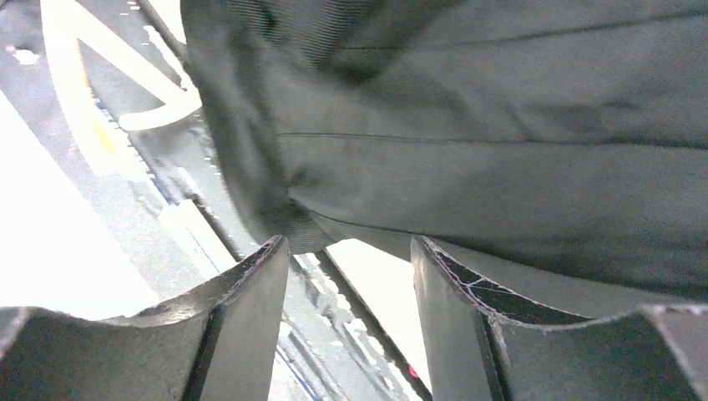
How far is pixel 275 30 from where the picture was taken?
7.19 inches

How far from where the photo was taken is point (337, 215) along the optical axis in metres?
0.204

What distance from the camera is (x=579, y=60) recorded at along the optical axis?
165 mm

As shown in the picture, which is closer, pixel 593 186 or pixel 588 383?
pixel 588 383

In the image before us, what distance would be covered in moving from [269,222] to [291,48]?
9.6 centimetres

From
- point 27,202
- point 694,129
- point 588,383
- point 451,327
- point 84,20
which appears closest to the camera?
point 588,383

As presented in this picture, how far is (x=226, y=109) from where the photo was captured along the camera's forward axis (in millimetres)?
197

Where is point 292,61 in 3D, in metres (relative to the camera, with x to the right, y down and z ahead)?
(-0.031, -0.073, 0.188)

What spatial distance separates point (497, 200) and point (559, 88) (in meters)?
0.060

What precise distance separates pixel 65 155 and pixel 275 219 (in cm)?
15.2

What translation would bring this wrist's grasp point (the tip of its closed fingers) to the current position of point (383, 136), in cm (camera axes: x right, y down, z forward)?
(1.8, -5.1, 4.0)

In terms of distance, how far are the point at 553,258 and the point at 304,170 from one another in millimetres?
140

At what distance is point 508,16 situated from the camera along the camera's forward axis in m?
0.169

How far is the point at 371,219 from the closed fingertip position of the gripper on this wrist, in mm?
52

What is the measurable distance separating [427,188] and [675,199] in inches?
4.26

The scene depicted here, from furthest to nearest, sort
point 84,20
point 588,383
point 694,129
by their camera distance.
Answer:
point 84,20, point 694,129, point 588,383

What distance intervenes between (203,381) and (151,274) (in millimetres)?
207

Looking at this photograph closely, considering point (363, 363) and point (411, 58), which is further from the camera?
point (363, 363)

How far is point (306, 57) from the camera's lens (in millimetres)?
185

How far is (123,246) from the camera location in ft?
0.790

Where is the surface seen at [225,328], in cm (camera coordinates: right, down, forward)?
(-2.7, 2.7, 7.6)

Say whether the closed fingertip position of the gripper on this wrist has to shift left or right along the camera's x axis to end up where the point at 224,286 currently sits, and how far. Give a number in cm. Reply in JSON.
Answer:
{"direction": "left", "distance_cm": 3.1}

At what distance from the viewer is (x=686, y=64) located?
150 mm

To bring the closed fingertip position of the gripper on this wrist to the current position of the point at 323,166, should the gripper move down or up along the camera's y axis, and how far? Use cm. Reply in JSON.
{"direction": "up", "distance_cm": 3.6}

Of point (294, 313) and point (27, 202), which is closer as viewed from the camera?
point (294, 313)

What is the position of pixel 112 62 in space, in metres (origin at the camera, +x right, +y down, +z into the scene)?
(-0.145, -0.084, 0.215)

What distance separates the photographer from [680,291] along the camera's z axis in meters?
0.168
